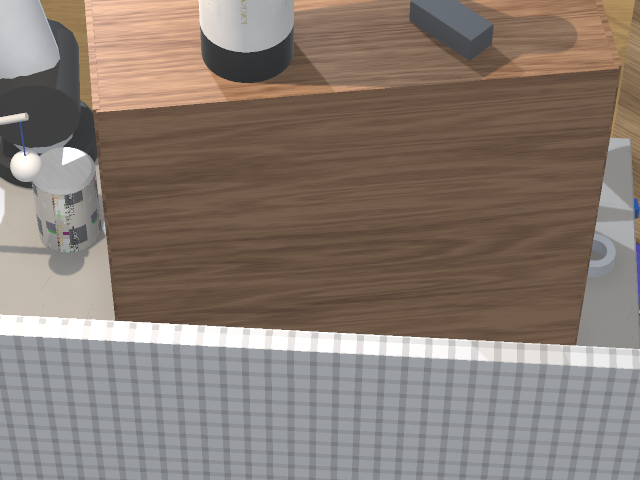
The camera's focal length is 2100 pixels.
> depth of the spot at <247, 144>
approximately 1.99 meters
> Quick one: depth of the can @ <67, 200>?
approximately 2.39 meters
> How much more depth does the spot at <58, 156> have than the spot at <168, 226>?
approximately 0.35 meters
> Depth estimate for the block @ <453, 25>, please.
approximately 1.98 meters
